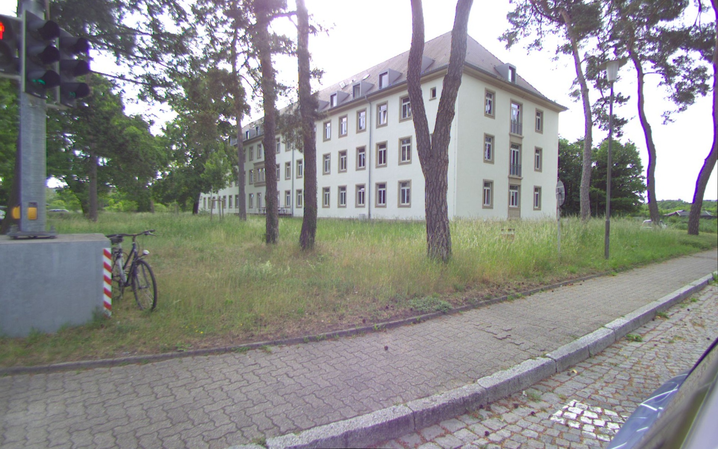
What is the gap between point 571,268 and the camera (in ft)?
28.0

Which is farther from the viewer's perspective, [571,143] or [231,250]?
[571,143]

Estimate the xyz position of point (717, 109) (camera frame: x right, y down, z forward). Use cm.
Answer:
(2023, -590, 2064)

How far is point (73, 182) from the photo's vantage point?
1427 inches

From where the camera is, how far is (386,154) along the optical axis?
32.8 meters

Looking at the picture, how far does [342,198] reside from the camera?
128ft

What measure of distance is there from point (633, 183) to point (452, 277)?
250ft

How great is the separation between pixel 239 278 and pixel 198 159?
158 feet

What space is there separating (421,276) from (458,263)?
2.71ft

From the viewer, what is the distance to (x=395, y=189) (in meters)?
32.0

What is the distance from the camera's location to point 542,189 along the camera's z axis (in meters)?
35.2

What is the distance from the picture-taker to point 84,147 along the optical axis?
28.2 feet

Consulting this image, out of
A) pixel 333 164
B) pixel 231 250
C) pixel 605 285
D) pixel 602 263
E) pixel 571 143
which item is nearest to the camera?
pixel 605 285

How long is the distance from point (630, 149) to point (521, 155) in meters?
49.6

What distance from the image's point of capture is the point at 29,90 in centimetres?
400

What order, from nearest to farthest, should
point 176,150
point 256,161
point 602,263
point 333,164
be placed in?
point 602,263
point 333,164
point 176,150
point 256,161

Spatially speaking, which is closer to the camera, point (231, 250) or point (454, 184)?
point (231, 250)

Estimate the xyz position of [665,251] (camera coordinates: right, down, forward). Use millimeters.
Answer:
(10732, 1036, 12816)

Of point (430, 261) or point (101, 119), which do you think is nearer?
point (430, 261)

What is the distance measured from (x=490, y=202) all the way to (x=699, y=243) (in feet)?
46.1

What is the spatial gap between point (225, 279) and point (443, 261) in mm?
4288

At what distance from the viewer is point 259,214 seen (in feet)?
144

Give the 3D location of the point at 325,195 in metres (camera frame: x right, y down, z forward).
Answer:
(-3.12, -2.69, 41.06)
